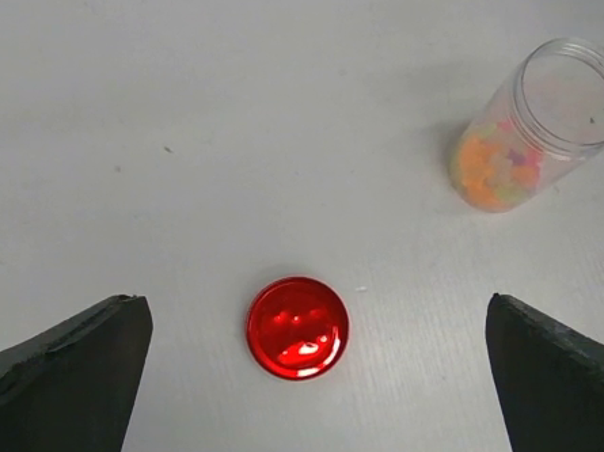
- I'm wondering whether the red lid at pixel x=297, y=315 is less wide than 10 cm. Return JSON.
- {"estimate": true}
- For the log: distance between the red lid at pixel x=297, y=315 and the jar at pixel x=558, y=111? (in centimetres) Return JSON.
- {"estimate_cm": 19.2}
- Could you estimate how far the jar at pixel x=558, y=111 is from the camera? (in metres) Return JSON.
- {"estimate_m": 0.306}
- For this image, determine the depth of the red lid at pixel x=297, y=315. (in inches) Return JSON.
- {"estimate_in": 14.7}
